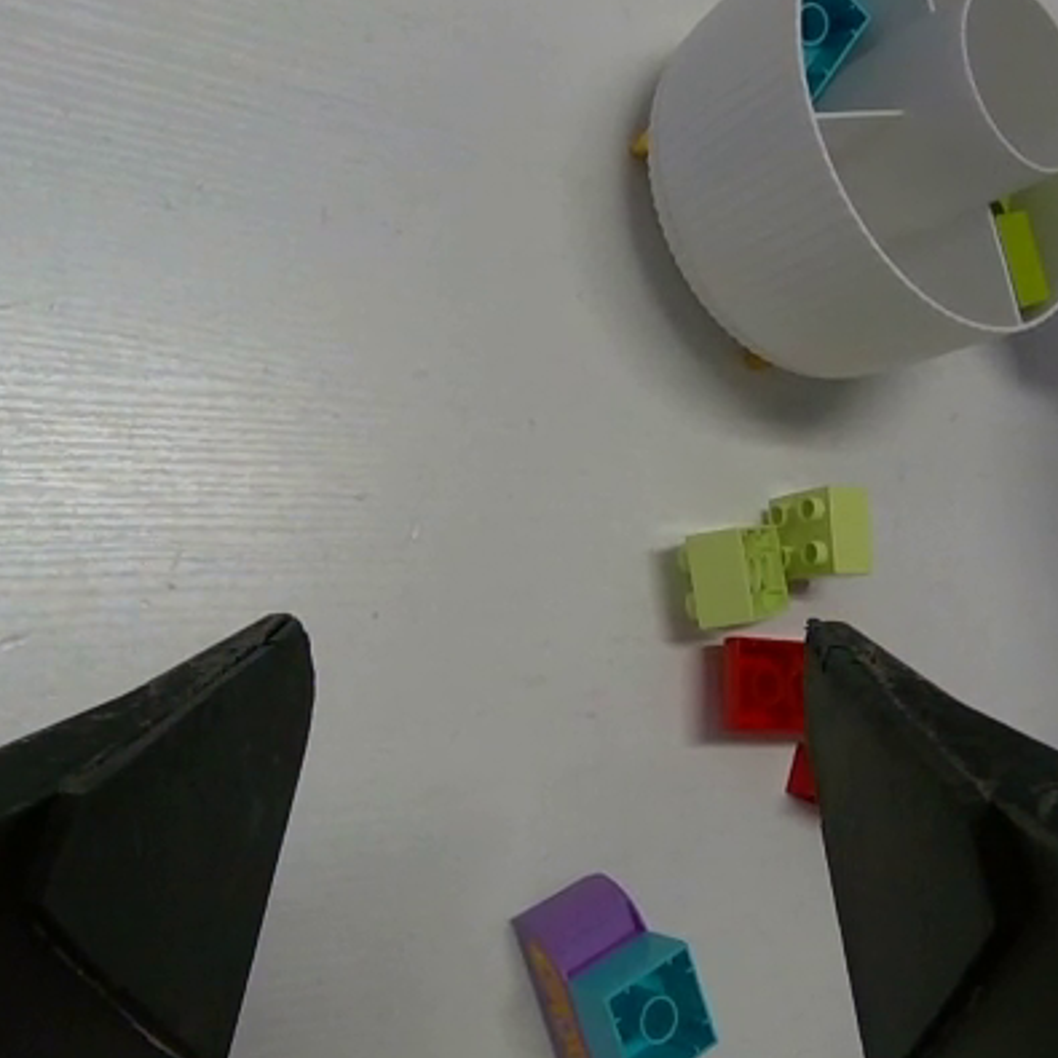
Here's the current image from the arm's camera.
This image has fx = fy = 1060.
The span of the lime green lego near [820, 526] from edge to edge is 3.2 cm.
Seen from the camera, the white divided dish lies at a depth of 30.8 cm.
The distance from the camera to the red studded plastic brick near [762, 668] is 35.8 cm.
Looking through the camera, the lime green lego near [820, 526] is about 37.5 cm away.
